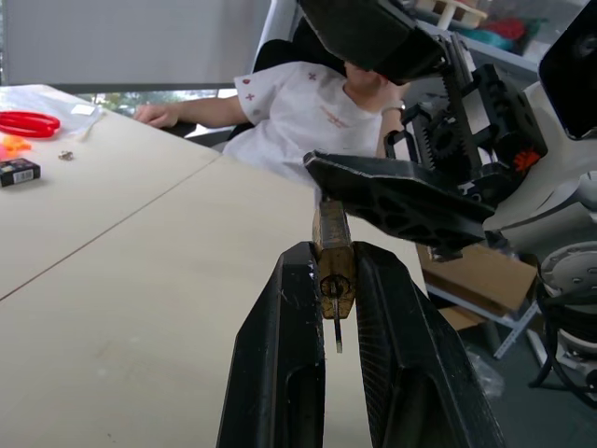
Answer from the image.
Q: Relative to the camera, is the point at (395, 77) farther off than the point at (83, 235)? (yes/no)
A: no
Q: Would you say the point at (134, 356) is behind the point at (349, 248), depth-wise, from the camera's view? (yes/no)
A: yes
Q: Find a brass padlock. Give the pixel, then the depth in metres.
A: (333, 244), 0.095 meters
